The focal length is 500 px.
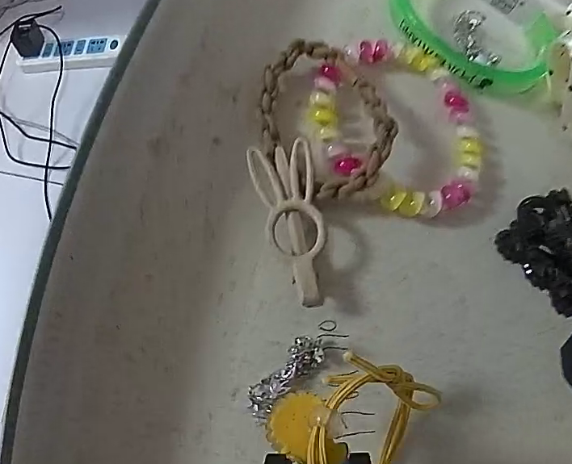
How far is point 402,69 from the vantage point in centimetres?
18.9

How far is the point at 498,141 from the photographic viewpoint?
18.7 centimetres

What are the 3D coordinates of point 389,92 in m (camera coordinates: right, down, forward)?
(0.038, -0.055, 0.186)

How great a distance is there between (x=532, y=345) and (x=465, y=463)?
51 millimetres

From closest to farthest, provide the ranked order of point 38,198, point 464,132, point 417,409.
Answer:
point 417,409
point 464,132
point 38,198

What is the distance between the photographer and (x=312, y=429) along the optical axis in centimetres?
11.5

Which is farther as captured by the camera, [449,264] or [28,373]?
[449,264]

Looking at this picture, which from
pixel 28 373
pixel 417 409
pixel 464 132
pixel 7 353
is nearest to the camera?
pixel 28 373

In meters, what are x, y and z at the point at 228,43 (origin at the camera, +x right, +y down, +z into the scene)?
(-0.023, -0.076, 0.188)

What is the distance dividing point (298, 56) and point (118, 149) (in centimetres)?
7.1

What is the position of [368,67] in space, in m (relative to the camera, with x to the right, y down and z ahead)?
(0.031, -0.066, 0.187)

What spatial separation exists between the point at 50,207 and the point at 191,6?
652 mm

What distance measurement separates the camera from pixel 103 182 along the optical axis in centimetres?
15.3

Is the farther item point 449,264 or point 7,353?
point 7,353

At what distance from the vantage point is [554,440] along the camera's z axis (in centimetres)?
15.7

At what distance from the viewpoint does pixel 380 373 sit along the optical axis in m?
0.134

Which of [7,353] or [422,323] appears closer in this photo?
[422,323]

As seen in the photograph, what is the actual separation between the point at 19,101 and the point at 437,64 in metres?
0.821

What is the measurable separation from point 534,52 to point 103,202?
0.194 m

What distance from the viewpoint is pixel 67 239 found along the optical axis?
0.135 m

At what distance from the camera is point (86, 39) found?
806 mm

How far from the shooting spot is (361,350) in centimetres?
15.8

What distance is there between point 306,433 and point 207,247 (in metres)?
0.073
